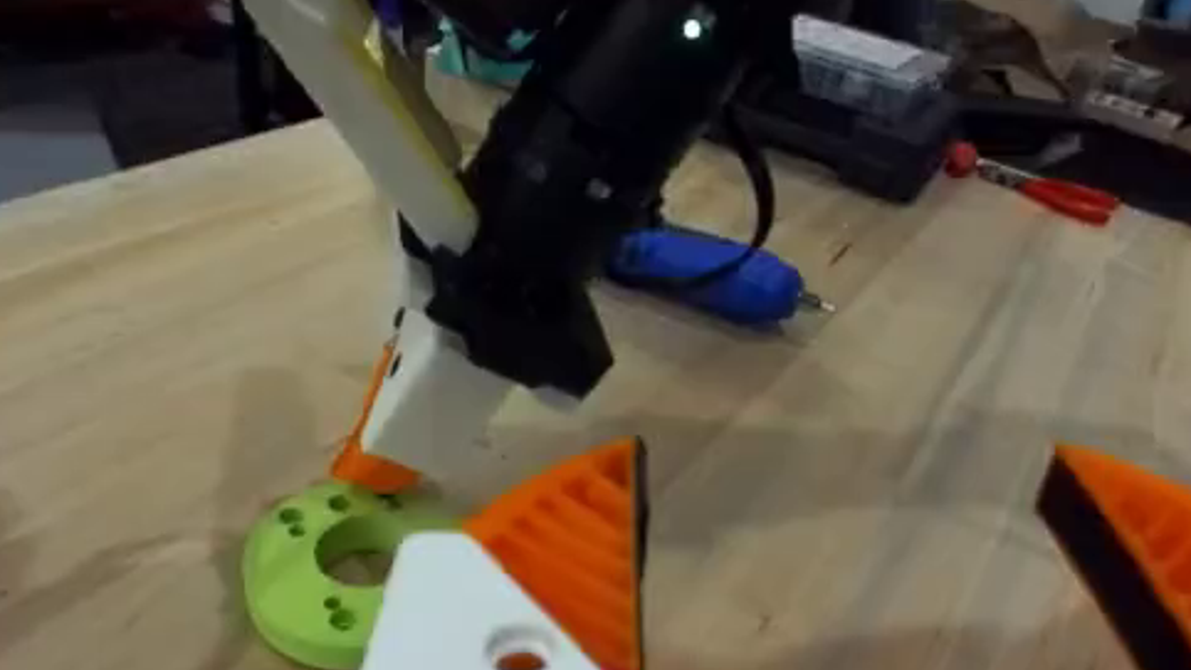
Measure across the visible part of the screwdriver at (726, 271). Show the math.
True size: about 4.5 cm
Edge pixels: (713, 312), (737, 242)
Size in pixels = sqrt((737 - 713)^2 + (312 - 242)^2) = 74 px
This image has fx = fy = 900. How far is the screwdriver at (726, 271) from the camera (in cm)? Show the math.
Depth = focal length * true size / size in pixels = 900 * 4.5 / 74 = 54.7 cm
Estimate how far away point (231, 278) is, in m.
0.528
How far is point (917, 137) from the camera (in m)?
0.764
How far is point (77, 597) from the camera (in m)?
0.335
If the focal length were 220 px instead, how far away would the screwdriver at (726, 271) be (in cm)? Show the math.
Depth = focal length * true size / size in pixels = 220 * 4.5 / 74 = 13.4 cm
